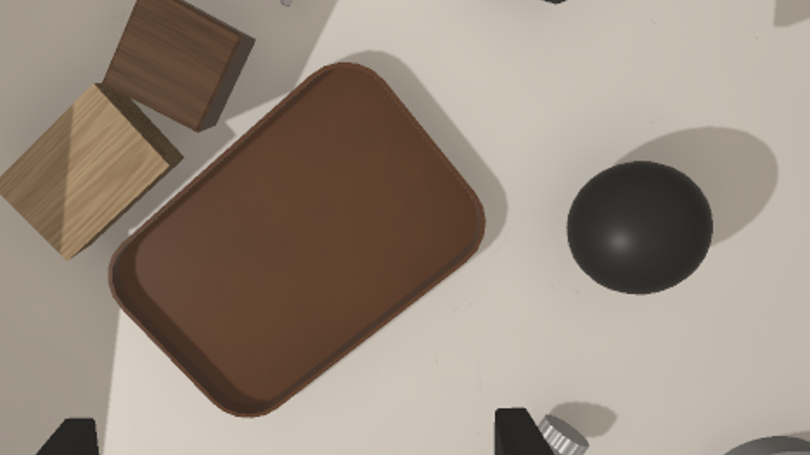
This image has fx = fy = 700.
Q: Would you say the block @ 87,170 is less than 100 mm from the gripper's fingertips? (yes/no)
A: no
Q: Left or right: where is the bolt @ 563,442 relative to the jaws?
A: right
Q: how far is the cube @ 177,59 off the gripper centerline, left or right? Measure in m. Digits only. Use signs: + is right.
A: -0.064
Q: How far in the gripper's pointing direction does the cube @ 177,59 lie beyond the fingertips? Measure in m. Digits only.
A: 0.203
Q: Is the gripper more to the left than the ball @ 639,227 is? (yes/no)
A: yes
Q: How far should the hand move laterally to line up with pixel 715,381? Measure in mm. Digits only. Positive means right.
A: 230
